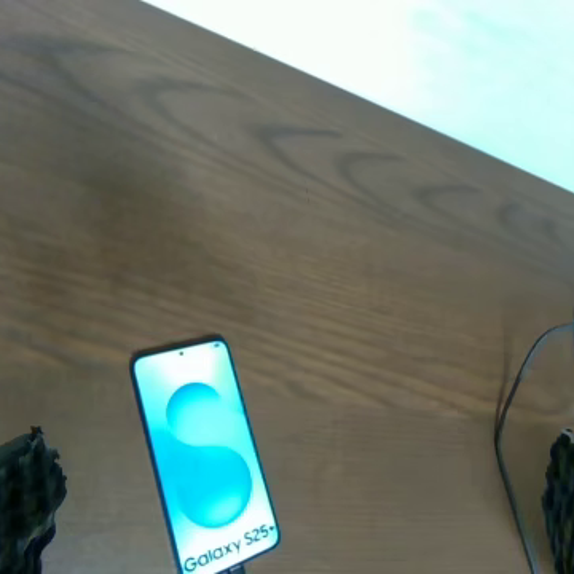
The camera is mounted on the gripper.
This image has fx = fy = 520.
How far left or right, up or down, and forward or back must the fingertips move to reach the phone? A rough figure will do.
7 centimetres to the left, then 21 centimetres down, then 20 centimetres forward
